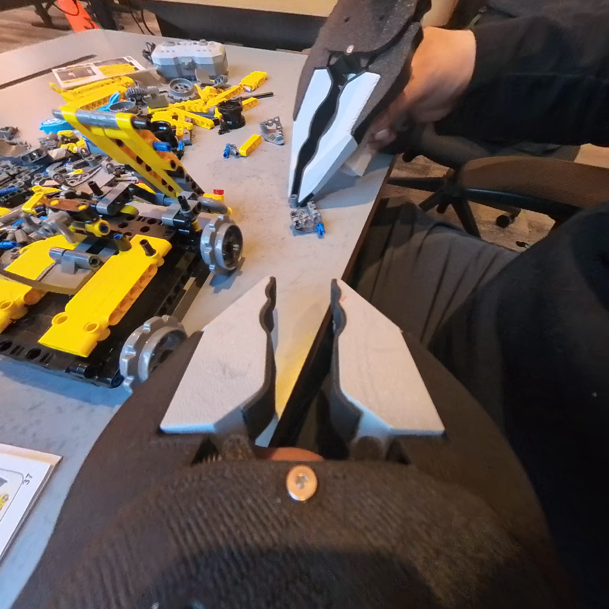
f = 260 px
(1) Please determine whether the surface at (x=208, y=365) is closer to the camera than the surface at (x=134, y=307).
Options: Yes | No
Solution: Yes
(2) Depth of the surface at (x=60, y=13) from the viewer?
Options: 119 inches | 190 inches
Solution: 119 inches
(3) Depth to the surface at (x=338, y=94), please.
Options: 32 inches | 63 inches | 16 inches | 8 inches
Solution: 8 inches
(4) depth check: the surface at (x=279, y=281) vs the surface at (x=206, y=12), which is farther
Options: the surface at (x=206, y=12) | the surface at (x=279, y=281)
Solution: the surface at (x=206, y=12)
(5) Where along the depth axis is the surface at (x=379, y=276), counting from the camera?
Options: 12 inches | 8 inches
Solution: 12 inches
